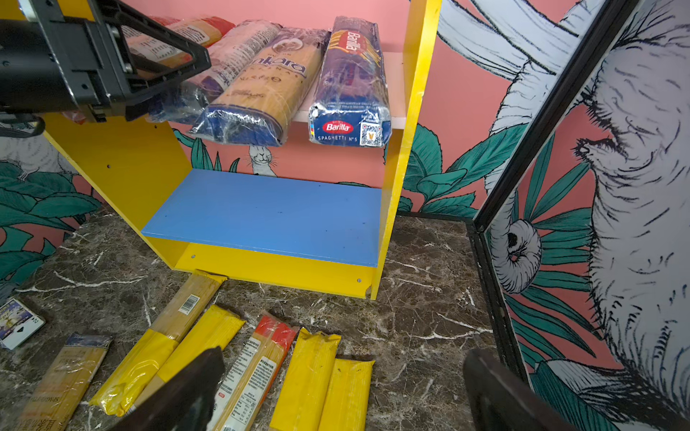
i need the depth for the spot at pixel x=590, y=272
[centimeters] That's 39.7 centimeters.
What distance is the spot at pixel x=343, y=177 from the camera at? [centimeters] The spot at pixel x=343, y=177 sits about 71.7 centimeters away.
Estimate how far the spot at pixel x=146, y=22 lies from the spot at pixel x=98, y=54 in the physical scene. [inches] About 1.6 inches.
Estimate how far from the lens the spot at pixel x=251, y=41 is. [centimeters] Roughly 31.4 centimeters from the viewpoint.
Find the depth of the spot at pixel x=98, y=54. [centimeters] It's 17.0 centimeters away.
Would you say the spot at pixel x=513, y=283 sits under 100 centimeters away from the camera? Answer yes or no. yes
